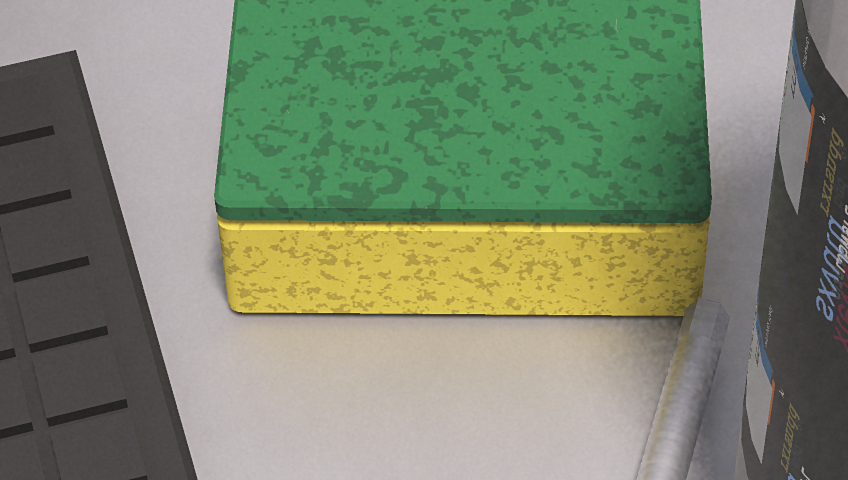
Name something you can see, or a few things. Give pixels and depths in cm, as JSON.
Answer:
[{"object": "sponge", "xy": [464, 157], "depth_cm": 50.9}]

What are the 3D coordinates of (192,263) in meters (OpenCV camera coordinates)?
(-0.050, 0.005, 0.541)

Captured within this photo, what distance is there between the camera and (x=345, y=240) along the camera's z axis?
51.0cm

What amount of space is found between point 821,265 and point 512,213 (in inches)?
4.86

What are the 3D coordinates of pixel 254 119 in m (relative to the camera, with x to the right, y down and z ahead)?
(-0.035, -0.025, 0.516)

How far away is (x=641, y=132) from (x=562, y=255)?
0.030m

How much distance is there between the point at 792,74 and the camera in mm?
382

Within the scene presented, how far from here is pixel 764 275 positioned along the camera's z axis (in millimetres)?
421

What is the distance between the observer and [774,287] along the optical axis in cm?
41.2

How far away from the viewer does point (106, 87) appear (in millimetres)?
574

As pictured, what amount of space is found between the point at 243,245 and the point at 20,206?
53 millimetres

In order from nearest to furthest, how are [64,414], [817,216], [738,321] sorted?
[817,216] → [64,414] → [738,321]

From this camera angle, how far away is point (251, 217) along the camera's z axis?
0.505 metres

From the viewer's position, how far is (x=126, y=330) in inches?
20.15

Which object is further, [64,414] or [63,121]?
[63,121]

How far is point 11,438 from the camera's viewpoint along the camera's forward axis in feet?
1.626
